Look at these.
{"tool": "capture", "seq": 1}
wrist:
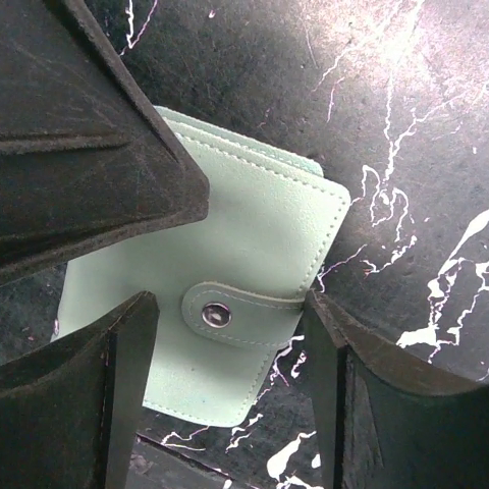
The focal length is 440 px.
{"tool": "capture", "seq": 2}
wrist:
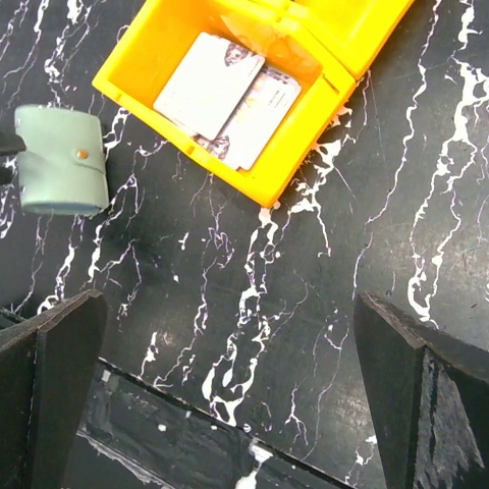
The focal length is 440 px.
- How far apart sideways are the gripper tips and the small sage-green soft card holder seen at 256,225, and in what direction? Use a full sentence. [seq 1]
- The lateral move that lines the hand up with the small sage-green soft card holder seen at 256,225 is 1 centimetre to the right.
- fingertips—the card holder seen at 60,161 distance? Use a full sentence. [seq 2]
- The card holder seen at 60,161 sits 30 centimetres from the gripper's fingertips.
